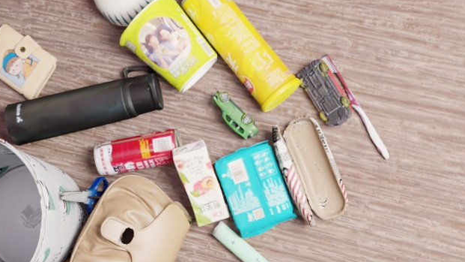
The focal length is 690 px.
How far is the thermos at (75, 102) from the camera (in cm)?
109.4
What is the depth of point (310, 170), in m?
0.994
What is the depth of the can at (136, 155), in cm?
107.7
